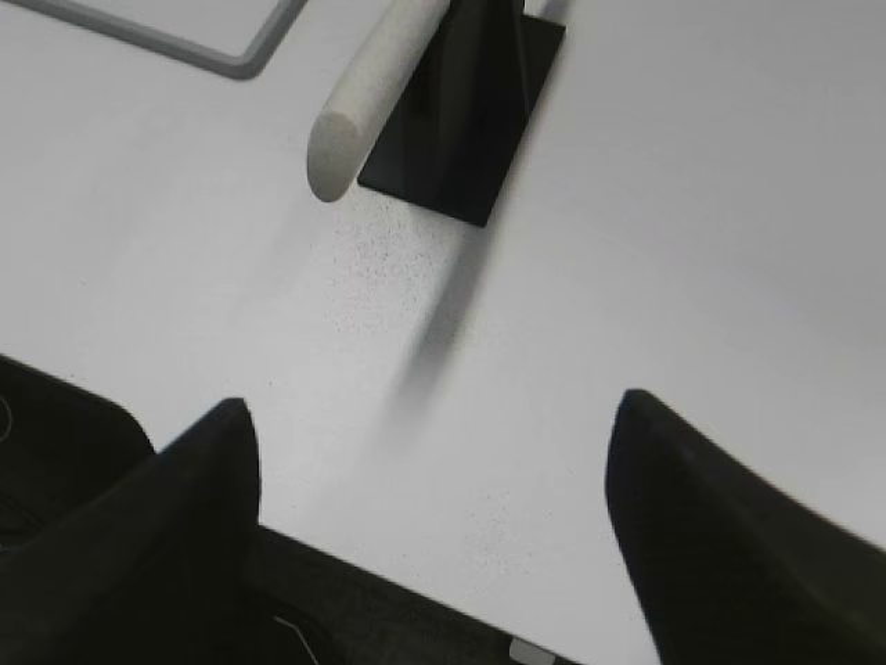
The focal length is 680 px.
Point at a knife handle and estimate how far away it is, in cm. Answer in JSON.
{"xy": [367, 94], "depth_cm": 22.8}
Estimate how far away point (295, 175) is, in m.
0.395
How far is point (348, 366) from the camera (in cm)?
35.0
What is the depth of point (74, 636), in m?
0.061
